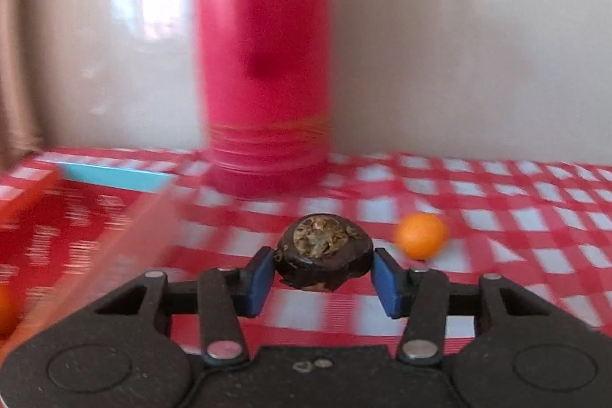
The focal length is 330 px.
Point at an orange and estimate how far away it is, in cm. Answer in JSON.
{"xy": [421, 235], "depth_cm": 24.4}
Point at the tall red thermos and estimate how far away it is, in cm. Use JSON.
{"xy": [265, 53], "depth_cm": 27.1}
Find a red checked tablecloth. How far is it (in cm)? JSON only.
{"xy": [553, 253], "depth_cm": 24.6}
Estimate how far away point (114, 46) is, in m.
0.433
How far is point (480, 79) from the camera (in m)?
0.401
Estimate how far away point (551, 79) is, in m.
0.381
